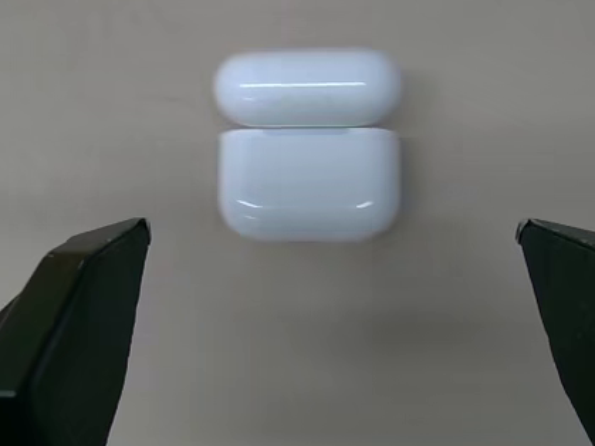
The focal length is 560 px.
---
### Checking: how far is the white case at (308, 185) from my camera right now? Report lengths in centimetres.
approximately 14.6 centimeters

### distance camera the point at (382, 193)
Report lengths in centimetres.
approximately 14.5 centimeters

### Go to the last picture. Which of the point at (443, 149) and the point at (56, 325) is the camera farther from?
the point at (443, 149)

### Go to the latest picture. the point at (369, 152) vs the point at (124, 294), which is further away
the point at (369, 152)

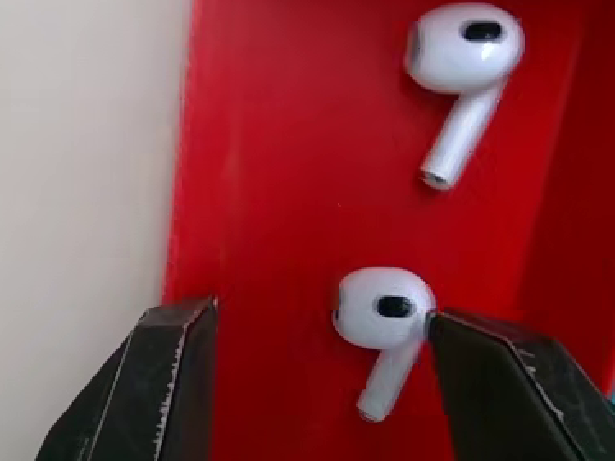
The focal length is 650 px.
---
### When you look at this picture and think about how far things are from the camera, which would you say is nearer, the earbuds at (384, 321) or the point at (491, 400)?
the point at (491, 400)

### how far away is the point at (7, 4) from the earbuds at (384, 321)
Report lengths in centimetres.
approximately 8.0 centimeters

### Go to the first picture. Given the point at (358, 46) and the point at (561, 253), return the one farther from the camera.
the point at (358, 46)

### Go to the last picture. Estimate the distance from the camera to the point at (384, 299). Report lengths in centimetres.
approximately 11.1 centimeters

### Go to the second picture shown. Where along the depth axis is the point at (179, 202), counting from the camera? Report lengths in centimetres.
approximately 10.8 centimeters

